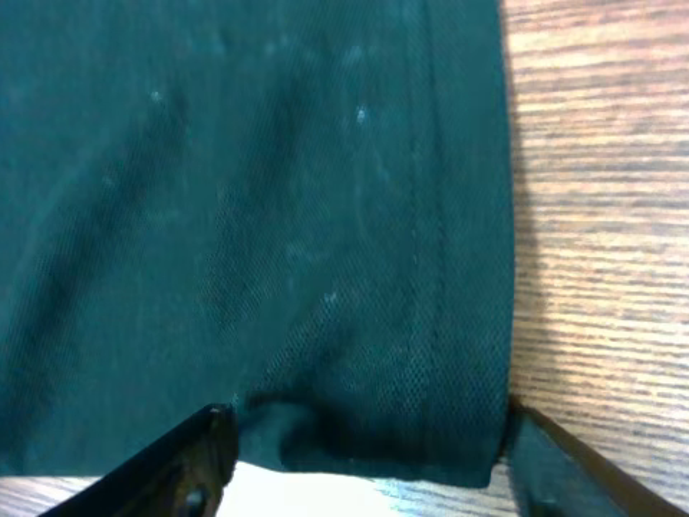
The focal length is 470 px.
The spot at [75, 22] and the spot at [462, 249]: which is further from the camera?
It would be the spot at [75, 22].
What's the camera depth reading for the spot at [338, 36], in mm?
The camera is 102mm from the spot at [338, 36].
Tell me how far it is between the spot at [75, 22] and the spot at [592, 211]. In mm, please.
It comes to 143mm.
What's the depth to the spot at [409, 276], in mm?
That's 96mm.
Need depth of the spot at [592, 211] from the camera. In mm, please.
Close to 88mm.
What distance separates the spot at [336, 335] from the camera, in mm?
It's 102mm away.
How far off is the spot at [602, 66] from whoever took this picture, in mm?
Depth: 84mm.
